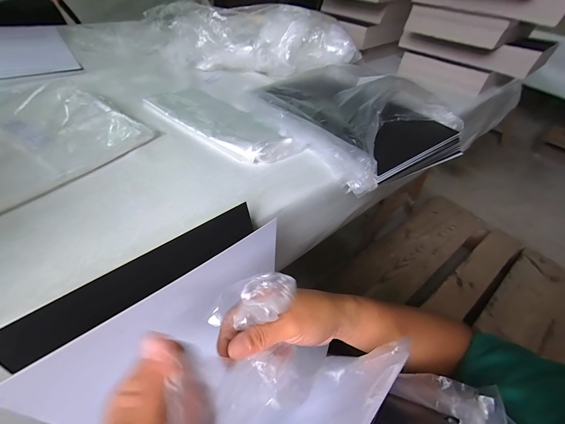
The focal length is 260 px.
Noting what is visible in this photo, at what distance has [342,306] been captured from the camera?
0.249m

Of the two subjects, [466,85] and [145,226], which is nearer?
[145,226]

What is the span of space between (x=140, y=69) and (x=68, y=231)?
26.23 inches

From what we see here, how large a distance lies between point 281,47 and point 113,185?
576mm

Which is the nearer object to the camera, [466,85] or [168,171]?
[168,171]

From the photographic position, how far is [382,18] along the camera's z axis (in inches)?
33.96

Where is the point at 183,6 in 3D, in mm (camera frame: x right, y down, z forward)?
(-265, -549, 704)

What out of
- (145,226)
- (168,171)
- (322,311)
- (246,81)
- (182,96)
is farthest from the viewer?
(246,81)

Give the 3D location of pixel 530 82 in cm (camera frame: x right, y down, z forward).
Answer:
(185.1, -96.4, 196.1)

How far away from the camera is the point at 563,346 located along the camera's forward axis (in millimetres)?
935

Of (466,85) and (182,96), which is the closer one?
(182,96)

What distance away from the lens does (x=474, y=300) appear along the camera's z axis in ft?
3.410

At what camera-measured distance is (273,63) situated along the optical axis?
0.739m

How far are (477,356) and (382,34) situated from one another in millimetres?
1016

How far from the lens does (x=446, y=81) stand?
2.636 feet

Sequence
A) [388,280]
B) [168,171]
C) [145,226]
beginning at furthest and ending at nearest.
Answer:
1. [388,280]
2. [168,171]
3. [145,226]

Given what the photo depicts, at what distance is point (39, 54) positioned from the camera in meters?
0.896

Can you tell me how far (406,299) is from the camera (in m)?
1.005

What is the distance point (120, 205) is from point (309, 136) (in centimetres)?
31.2

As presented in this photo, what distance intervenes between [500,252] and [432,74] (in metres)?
0.913

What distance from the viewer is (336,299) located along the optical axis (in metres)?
0.251

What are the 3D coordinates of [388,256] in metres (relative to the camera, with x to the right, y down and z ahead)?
(0.439, 0.186, 1.089)

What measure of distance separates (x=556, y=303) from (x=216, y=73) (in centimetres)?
156.2
